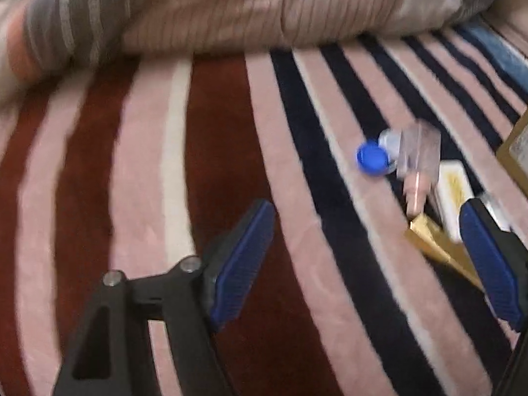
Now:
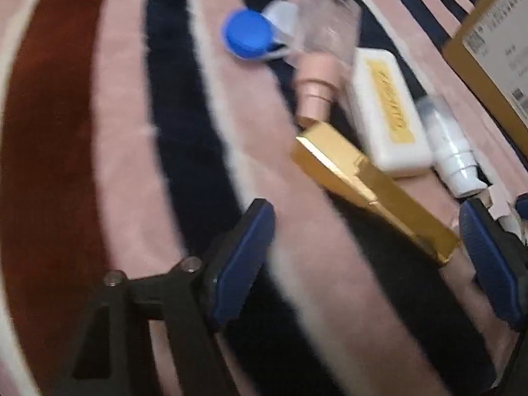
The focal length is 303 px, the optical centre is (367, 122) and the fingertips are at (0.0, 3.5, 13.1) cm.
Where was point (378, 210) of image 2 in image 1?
[452, 264]
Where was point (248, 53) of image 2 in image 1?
[373, 171]
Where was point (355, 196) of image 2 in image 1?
[440, 257]
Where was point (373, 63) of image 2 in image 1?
[450, 171]
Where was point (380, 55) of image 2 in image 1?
[454, 164]
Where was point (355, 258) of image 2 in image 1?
[439, 291]
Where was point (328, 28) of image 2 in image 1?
[422, 153]
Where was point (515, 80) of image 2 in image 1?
out of view
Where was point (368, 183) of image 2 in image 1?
[446, 250]
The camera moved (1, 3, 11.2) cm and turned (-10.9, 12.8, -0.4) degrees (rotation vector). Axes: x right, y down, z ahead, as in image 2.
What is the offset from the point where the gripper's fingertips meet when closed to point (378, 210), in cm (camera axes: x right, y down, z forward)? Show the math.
Same point in image 1: (452, 264)
Lens distortion: too large to triangulate
Depth by eye ≈ 12.7 cm
Right of the camera = (x - centre x) * depth / focal length = (378 - 367) * 12.7 / 303 = 0.5 cm
Down from the camera = (y - centre y) * depth / focal length = (210 - 122) * 12.7 / 303 = 3.7 cm
From the fingertips = (right, down, depth) - fingertips = (0.5, 3.7, 12.7) - (0.0, 3.5, 13.1) = (0.5, 0.2, -0.4) cm
Is that point where the fingertips would close? yes
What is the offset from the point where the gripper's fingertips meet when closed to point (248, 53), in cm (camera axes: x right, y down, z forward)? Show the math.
Same point in image 1: (373, 171)
Lens distortion: too large to triangulate
Depth by eye ≈ 15.2 cm
Right of the camera ≈ -6.4 cm
Down from the camera ≈ -3.8 cm
From the fingertips = (right, down, depth) - fingertips = (-6.4, -3.8, 15.2) - (0.0, 3.5, 13.1) = (-6.4, -7.3, 2.1) cm
Is that point where the fingertips would close? no
